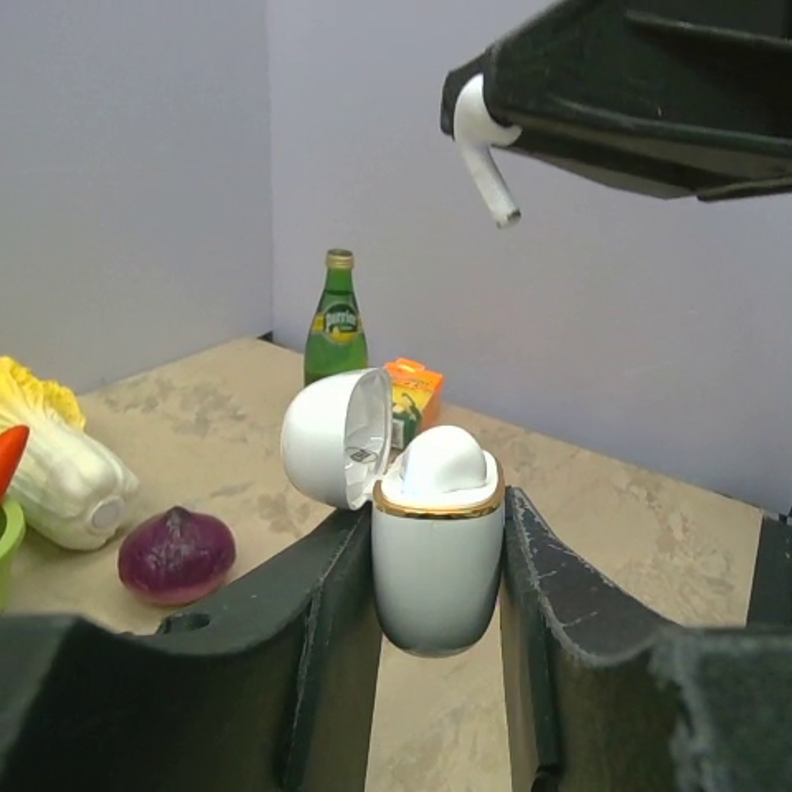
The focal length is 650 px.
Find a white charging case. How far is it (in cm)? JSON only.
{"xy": [438, 507], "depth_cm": 10.2}
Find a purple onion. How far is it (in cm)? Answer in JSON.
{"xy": [180, 553], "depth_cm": 43.1}
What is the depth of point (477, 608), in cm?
10.6
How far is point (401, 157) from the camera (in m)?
0.76
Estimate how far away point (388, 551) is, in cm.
10.4
